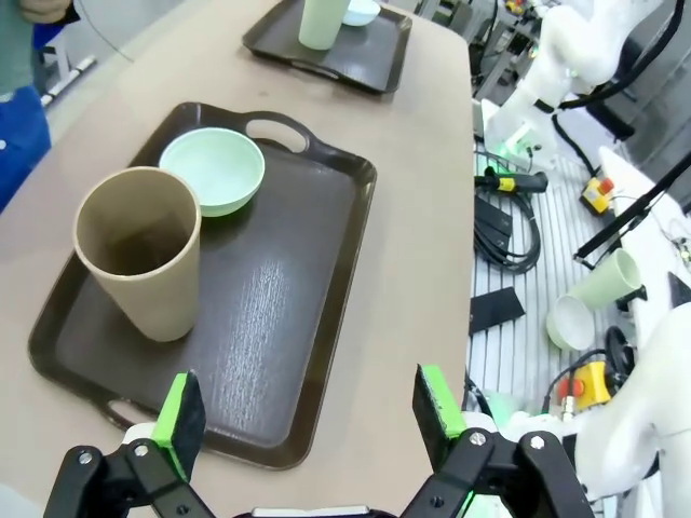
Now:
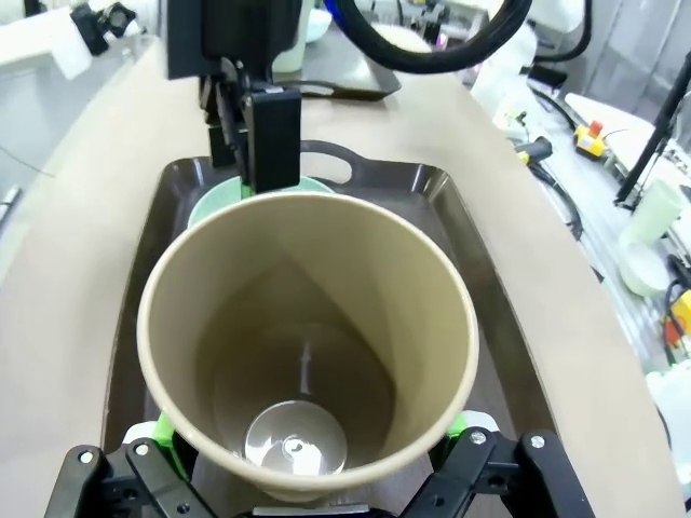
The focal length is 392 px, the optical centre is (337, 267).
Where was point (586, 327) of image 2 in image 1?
[429, 328]
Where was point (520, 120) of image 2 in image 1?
[531, 151]
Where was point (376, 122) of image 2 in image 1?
[363, 113]
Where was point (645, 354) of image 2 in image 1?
[530, 395]
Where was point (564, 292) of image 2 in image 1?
[427, 295]
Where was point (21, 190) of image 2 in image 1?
[96, 61]
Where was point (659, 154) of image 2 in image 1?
[629, 230]
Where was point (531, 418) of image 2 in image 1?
[322, 356]
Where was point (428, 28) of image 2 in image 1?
[515, 39]
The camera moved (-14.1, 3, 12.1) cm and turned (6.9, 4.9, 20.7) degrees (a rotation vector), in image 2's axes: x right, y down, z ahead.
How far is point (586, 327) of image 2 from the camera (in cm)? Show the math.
In image 1: (429, 328)
Lens distortion: too large to triangulate
Depth ≈ 32.1 cm
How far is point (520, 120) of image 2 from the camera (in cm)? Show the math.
In image 1: (531, 151)
Lens distortion: too large to triangulate
Depth ≈ 82.5 cm
